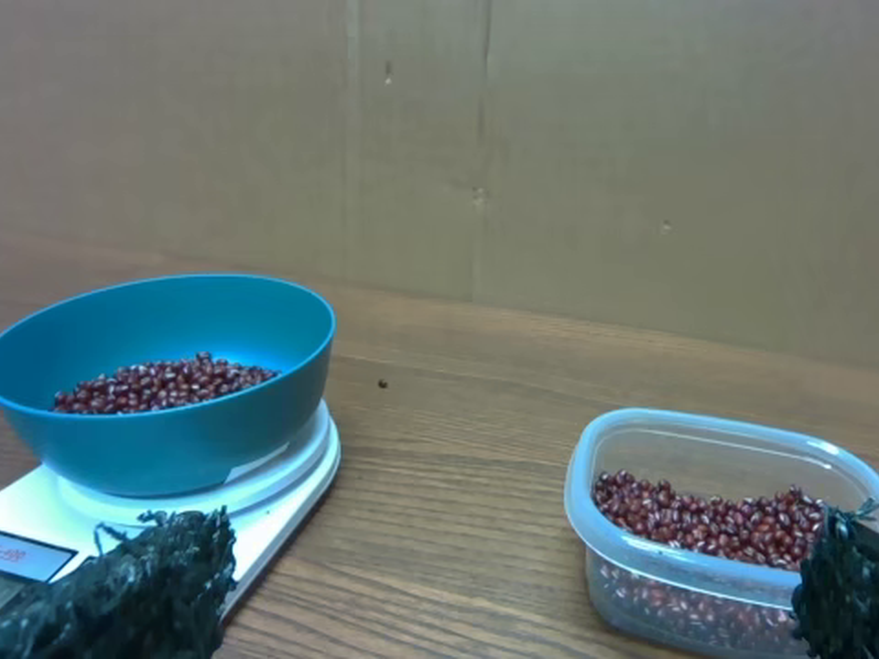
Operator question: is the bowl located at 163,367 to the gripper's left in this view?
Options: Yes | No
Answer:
Yes
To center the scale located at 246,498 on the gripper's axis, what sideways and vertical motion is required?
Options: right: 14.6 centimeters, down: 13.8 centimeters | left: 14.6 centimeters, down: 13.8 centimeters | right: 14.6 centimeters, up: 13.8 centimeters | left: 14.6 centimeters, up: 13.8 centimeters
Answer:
left: 14.6 centimeters, down: 13.8 centimeters
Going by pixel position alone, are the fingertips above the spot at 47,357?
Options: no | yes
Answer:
no
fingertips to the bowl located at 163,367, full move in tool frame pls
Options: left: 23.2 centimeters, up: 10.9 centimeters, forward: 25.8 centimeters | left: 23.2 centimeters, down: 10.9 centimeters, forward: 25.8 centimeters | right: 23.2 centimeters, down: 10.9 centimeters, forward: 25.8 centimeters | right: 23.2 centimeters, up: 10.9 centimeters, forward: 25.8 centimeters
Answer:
left: 23.2 centimeters, down: 10.9 centimeters, forward: 25.8 centimeters
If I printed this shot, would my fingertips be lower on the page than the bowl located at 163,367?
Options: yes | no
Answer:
yes
